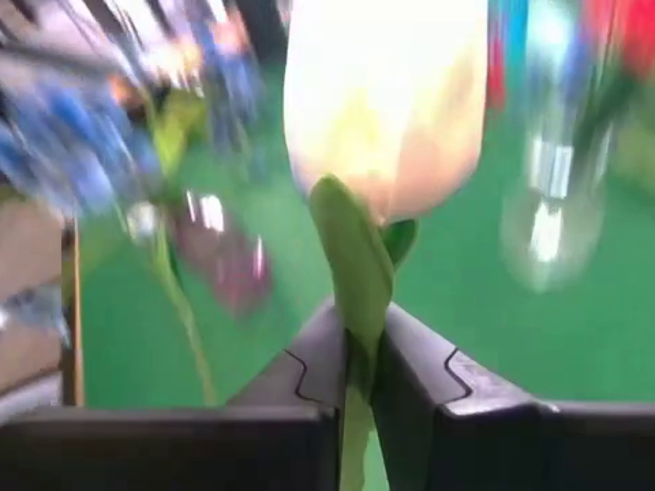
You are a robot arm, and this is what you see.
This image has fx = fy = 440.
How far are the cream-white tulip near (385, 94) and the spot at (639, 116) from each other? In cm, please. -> 49.6 centimeters
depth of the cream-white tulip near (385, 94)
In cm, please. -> 8.2 centimeters
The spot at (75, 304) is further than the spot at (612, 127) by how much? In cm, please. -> 27.1 centimeters
